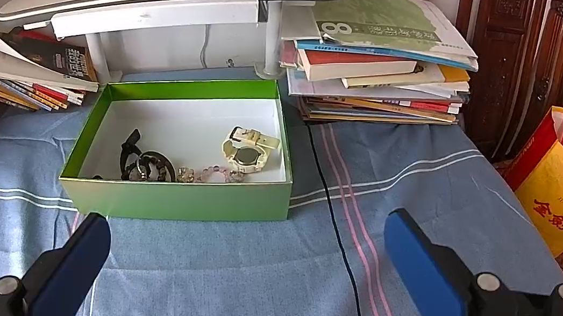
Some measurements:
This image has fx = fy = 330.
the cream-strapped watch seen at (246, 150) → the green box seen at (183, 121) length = 12.9cm
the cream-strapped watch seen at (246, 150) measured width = 6.5cm
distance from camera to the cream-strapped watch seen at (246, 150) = 46.6cm
